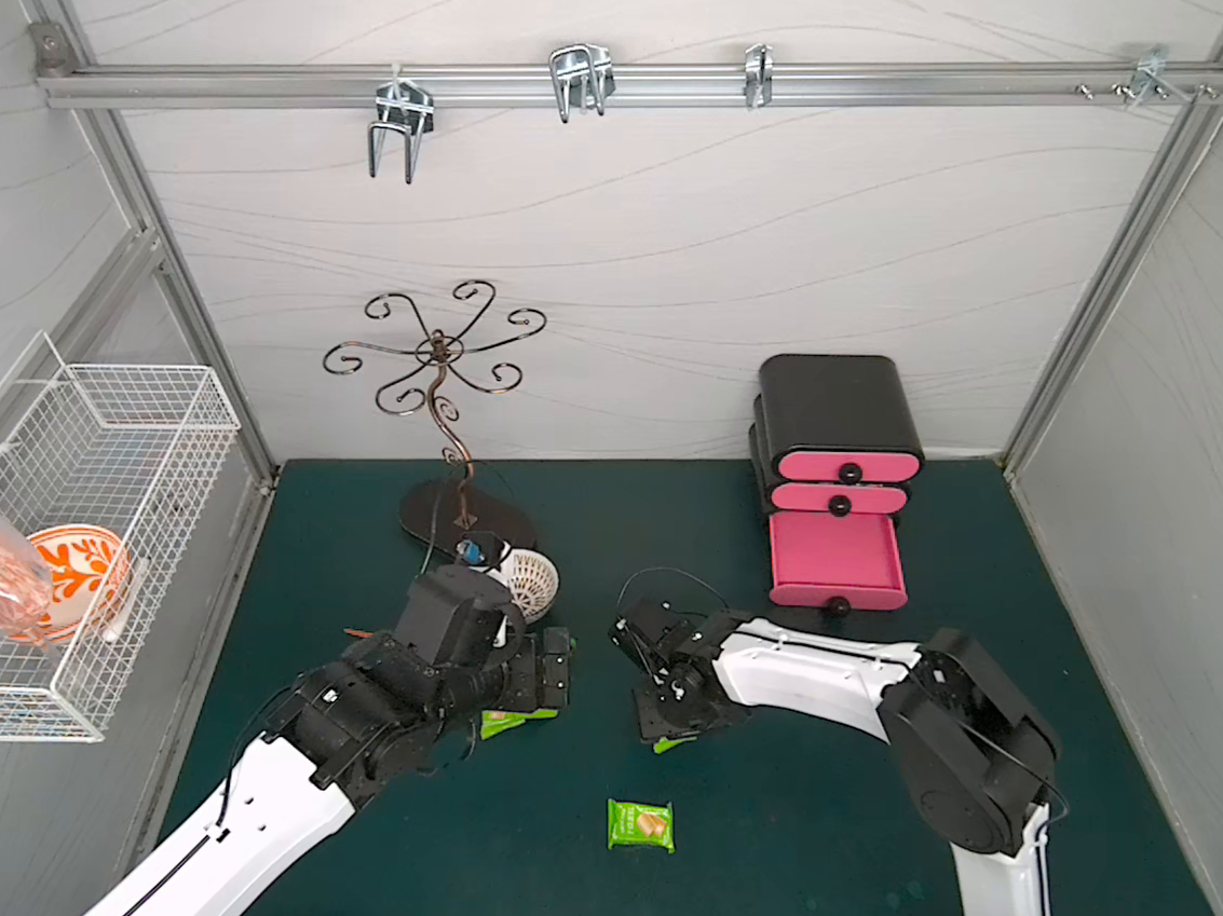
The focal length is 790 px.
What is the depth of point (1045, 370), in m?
1.150
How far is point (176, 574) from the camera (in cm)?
71.2
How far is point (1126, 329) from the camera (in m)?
1.027
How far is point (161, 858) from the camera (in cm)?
43.9
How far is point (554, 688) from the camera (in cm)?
66.0
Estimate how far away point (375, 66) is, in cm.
80.6
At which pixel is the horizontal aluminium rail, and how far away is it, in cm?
(56, 81), 78.4 cm
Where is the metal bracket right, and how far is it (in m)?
(1150, 73), 0.784 m
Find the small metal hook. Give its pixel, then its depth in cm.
(758, 85), 79.9 cm
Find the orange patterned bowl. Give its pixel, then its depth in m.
(54, 585), 0.678 m
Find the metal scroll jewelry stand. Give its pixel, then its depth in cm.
(433, 515), 114.9 cm
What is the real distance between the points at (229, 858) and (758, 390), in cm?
93.1
